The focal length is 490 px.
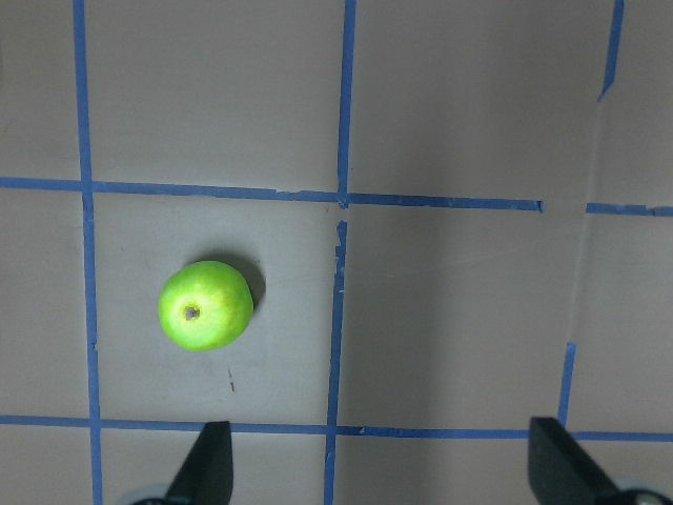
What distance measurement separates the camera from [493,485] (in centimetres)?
51.8

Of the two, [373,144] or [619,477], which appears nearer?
[373,144]

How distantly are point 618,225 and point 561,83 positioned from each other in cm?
14.8

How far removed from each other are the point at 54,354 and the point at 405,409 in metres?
0.356

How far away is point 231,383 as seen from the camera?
49.2 centimetres

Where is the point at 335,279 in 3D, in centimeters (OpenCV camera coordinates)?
(-0.3, 2.4, 47.7)

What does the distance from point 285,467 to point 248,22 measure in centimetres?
43.6

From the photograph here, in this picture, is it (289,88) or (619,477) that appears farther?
(619,477)

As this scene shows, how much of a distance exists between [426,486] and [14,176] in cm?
51.1

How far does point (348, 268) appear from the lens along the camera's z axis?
1.558 feet

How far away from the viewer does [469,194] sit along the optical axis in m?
0.465

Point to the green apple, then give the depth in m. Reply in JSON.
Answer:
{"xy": [205, 305], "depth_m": 0.412}

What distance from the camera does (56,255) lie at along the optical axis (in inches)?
18.31

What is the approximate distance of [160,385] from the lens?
490mm

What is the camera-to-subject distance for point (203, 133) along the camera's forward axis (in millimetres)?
450

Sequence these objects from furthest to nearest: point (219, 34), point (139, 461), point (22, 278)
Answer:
1. point (139, 461)
2. point (22, 278)
3. point (219, 34)

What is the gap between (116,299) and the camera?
18.67 inches

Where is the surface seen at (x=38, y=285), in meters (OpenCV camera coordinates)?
(-0.290, 0.030, 0.469)
